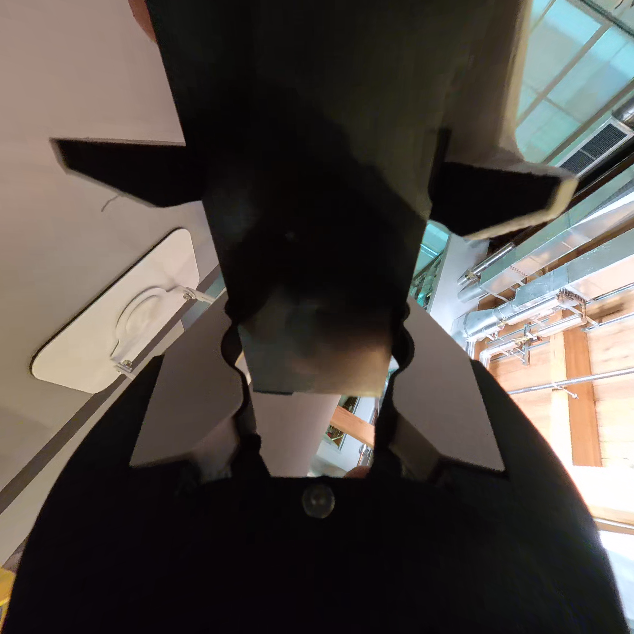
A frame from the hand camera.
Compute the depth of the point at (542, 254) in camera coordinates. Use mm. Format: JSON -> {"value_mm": 3076}
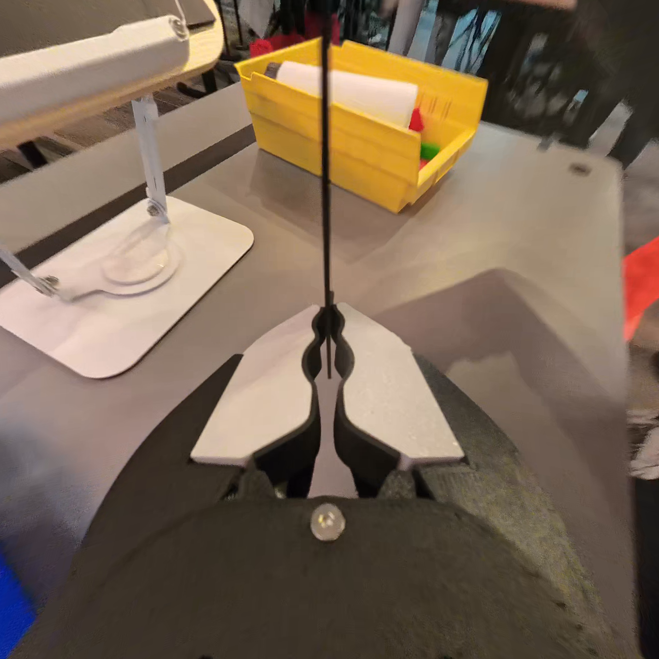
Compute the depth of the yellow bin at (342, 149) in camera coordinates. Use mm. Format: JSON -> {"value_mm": 361}
